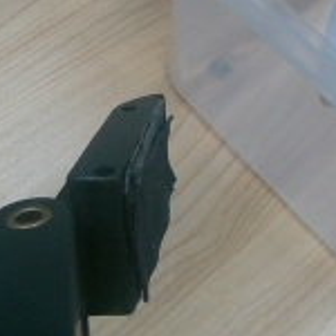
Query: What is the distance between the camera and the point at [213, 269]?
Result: 21.6 centimetres
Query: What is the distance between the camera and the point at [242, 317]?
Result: 20.9 centimetres
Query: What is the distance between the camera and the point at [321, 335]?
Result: 20.8 centimetres
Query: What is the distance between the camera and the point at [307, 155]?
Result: 18.8 centimetres
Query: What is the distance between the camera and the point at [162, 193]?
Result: 10.1 centimetres
